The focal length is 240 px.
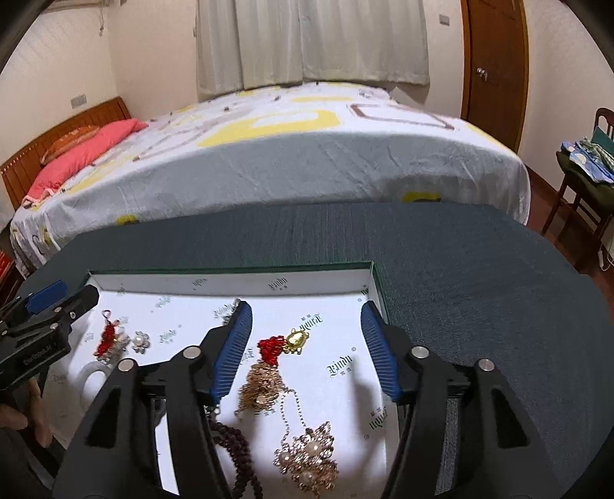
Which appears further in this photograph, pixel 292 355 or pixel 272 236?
pixel 272 236

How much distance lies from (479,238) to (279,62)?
62.94 inches

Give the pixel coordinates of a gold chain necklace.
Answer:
(265,388)

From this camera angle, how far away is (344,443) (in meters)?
0.11

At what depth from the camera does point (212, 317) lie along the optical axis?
187 mm

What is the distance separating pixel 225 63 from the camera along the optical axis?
120.4cm

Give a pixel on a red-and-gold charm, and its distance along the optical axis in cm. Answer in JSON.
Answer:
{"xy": [284, 343], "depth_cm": 16.4}

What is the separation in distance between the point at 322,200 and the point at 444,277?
212 millimetres

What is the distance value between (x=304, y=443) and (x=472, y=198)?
16.65 inches

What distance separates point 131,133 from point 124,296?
1.45m

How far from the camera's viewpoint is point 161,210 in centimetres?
37.9

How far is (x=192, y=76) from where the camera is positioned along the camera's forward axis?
1290mm

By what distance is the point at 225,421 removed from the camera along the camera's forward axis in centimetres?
12.2

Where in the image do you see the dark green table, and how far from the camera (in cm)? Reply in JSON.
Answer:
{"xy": [479, 288], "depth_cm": 18.9}

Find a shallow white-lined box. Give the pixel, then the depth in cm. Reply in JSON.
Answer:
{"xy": [230, 278], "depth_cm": 18.8}

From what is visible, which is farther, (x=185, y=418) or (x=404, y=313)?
(x=404, y=313)

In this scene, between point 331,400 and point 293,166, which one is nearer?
point 331,400

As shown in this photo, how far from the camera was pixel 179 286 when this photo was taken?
7.83 inches

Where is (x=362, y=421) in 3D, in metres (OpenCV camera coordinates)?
(0.035, 0.110, 0.117)

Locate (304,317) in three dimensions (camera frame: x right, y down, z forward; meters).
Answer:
(-0.002, 0.055, 0.181)

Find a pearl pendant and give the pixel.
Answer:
(307,458)

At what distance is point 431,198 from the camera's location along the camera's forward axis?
34.3 cm

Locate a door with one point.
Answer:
(492, 57)
